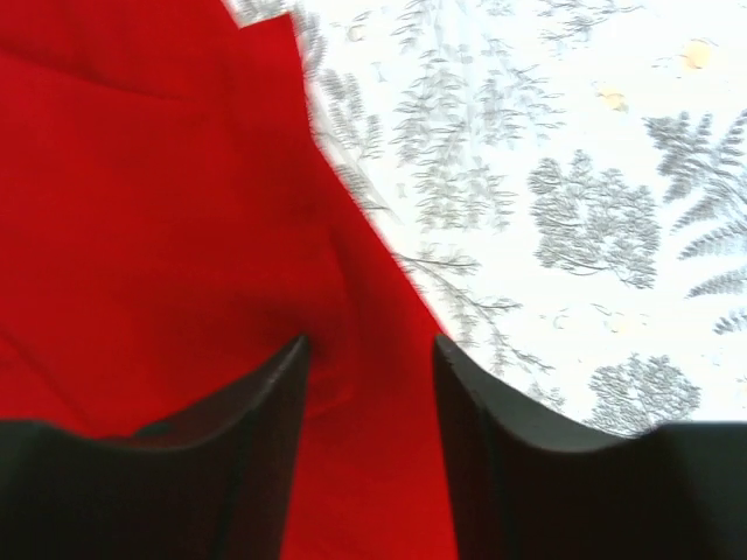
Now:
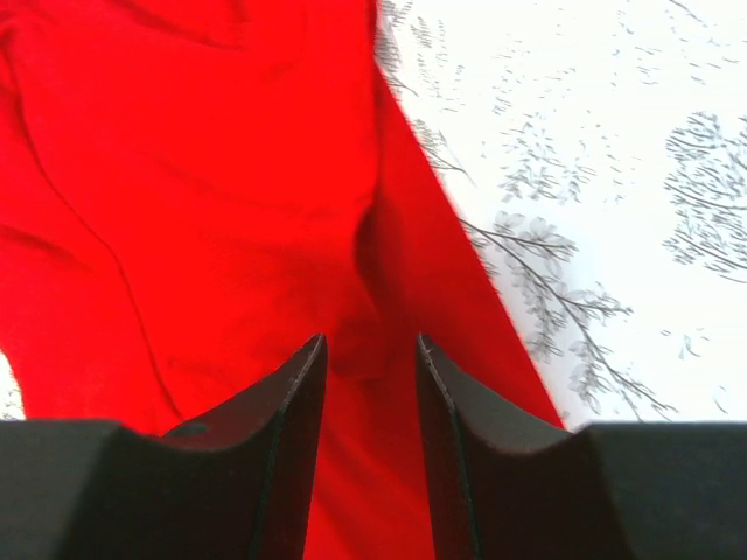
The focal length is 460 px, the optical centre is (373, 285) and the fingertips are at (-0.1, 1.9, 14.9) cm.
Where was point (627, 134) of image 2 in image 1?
[503, 175]
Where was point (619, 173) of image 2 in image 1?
[502, 205]
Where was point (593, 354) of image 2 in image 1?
[501, 341]
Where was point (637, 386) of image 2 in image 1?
[530, 357]
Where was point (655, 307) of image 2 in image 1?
[535, 298]
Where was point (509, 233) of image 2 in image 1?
[431, 258]
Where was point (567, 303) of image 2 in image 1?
[480, 307]
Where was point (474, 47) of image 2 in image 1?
[383, 100]
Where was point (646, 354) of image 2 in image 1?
[534, 334]
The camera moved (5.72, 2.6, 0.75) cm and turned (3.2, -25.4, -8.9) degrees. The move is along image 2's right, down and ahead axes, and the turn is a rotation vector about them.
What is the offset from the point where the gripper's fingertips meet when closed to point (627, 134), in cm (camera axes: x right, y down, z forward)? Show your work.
In image 1: (503, 175)
Lens distortion: small
Corrected for the turn = (503, 175) rotated by (-3.2, 25.4, 8.9) degrees = (791, 221)
Parallax in x = 791 - 627 = 164 px
Pixels from centre = 791 - 373 = 418 px
Depth = (focal length * move right - pixels from centre * move ahead) / parallax = (460 * 5.72 - 418 * 0.75) / 164 = (2631.2 - 313.5) / 164 = 2317.7 / 164 = 14.1 cm
Right of the camera = (x - centre x) * depth / focal length = (627 - 373) * 14.1 / 460 = 7.8 cm
Down from the camera = (y - centre y) * depth / focal length = (134 - 285) * 14.1 / 460 = -4.6 cm
From the fingertips = (right, down, depth) - fingertips = (7.8, -4.6, 14.1) - (-0.1, 1.9, 14.9) = (7.9, -6.5, -0.8) cm
Between the fingers? no
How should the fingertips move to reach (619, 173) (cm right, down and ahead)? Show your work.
In image 1: (502, 205)
Lens distortion: small
Corrected for the turn = (502, 205) rotated by (-3.2, 25.4, 8.9) degrees = (784, 258)
Parallax in x = 784 - 619 = 165 px
Pixels from centre = 784 - 373 = 411 px
Depth = (focal length * move right - pixels from centre * move ahead) / parallax = (460 * 5.72 - 411 * 0.75) / 165 = (2631.2 - 308.25) / 165 = 2322.95 / 165 = 14.1 cm
Right of the camera = (x - centre x) * depth / focal length = (619 - 373) * 14.1 / 460 = 7.5 cm
Down from the camera = (y - centre y) * depth / focal length = (173 - 285) * 14.1 / 460 = -3.4 cm
From the fingertips = (right, down, depth) - fingertips = (7.5, -3.4, 14.1) - (-0.1, 1.9, 14.9) = (7.6, -5.3, -0.8) cm
Between the fingers? no
